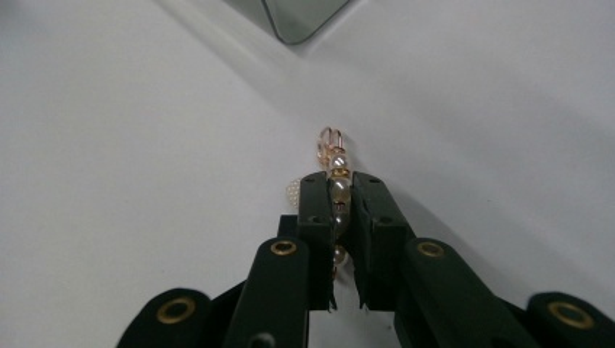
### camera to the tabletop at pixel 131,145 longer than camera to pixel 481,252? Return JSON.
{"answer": true}

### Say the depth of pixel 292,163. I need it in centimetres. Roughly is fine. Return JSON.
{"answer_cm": 13}

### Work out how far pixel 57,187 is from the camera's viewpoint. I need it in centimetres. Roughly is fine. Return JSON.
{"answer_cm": 15}

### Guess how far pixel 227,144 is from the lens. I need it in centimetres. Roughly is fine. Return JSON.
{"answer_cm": 14}

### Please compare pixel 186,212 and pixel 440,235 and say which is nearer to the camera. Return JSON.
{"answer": "pixel 440,235"}

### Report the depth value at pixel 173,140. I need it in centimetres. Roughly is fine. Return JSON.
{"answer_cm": 14}

